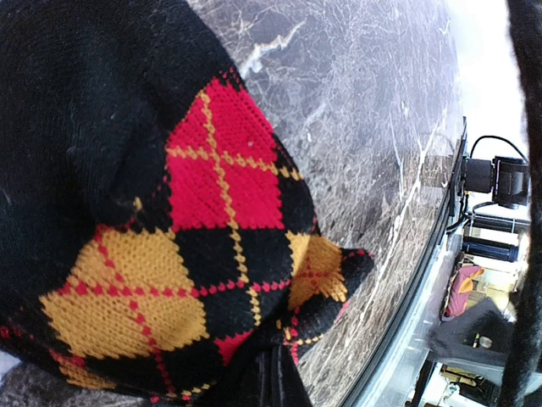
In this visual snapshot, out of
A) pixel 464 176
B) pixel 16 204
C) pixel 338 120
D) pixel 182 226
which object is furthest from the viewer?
pixel 464 176

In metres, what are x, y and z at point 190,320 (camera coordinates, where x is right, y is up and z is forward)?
(-0.018, -0.028, 0.066)

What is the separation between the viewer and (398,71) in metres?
0.179

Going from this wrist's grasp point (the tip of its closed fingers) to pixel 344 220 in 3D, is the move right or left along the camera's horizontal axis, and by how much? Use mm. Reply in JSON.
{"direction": "right", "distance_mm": 37}

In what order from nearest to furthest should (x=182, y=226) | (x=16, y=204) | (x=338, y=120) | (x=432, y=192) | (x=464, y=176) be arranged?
(x=16, y=204)
(x=182, y=226)
(x=338, y=120)
(x=432, y=192)
(x=464, y=176)

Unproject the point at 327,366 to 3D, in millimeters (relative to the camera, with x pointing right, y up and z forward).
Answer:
(38, -98, 156)

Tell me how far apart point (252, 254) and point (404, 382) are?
1.691 ft

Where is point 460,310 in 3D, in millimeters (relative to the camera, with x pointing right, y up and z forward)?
(532, -287, 630)

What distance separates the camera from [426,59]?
24.5cm

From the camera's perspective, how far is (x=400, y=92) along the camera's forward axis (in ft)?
0.604

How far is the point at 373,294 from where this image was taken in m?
0.190

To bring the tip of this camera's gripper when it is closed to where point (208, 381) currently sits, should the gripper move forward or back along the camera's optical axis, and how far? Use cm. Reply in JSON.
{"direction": "back", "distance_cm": 1.8}

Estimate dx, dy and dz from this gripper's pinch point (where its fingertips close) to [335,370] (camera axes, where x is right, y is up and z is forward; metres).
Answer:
(0.045, -0.057, 0.076)

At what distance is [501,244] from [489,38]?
559 millimetres

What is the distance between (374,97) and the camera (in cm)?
15.1

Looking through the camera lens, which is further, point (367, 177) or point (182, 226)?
point (367, 177)

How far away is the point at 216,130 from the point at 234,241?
0.028 metres

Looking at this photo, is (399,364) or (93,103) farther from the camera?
(399,364)

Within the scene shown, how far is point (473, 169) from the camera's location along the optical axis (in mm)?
430

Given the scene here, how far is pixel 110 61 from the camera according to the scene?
4.1 centimetres

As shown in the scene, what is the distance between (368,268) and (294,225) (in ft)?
0.105

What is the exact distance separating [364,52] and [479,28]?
0.589 metres

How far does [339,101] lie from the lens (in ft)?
0.403

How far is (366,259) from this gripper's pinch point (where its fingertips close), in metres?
0.047

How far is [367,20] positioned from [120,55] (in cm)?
15.2

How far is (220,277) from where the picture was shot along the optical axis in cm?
7.2

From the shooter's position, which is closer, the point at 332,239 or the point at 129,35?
the point at 129,35
